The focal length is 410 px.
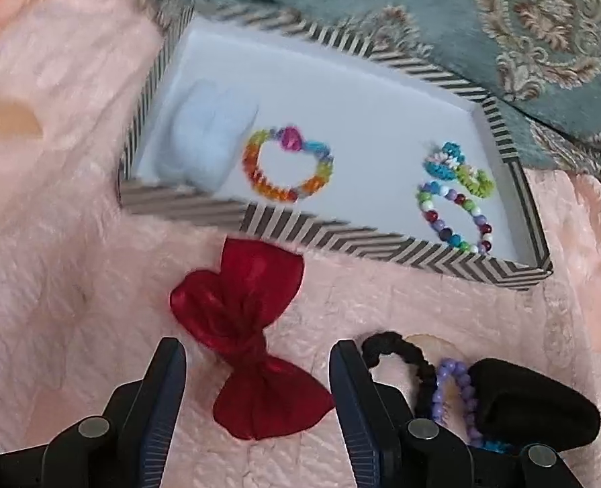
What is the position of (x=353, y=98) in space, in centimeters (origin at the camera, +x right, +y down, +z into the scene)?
(5.2, -13.6, 37.0)

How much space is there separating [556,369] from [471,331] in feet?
0.308

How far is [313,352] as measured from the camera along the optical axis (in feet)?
0.757

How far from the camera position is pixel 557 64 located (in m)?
0.412

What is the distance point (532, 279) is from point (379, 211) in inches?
5.60

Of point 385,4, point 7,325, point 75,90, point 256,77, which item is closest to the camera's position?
point 7,325

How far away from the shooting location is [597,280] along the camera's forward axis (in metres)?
0.373

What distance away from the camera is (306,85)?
0.359m

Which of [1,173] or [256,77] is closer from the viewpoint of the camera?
[1,173]

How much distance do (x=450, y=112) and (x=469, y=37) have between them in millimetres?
98

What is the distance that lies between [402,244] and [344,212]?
2.06 inches

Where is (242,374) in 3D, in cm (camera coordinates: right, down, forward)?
(-2.7, 6.3, 19.1)

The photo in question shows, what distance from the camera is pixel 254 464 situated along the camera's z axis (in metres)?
0.185

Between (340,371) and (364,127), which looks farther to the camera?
(364,127)

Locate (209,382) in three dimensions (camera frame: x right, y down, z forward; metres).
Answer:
(-0.046, 0.072, 0.202)

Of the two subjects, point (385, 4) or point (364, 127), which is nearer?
point (364, 127)

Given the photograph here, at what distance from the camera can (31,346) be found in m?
0.165

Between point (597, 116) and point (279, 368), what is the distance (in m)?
0.531

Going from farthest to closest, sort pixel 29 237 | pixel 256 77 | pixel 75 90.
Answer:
1. pixel 256 77
2. pixel 75 90
3. pixel 29 237

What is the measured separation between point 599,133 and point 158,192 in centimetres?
55.8

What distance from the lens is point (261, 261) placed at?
0.725 feet

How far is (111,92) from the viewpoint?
0.297 metres

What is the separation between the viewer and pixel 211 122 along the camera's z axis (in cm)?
25.1
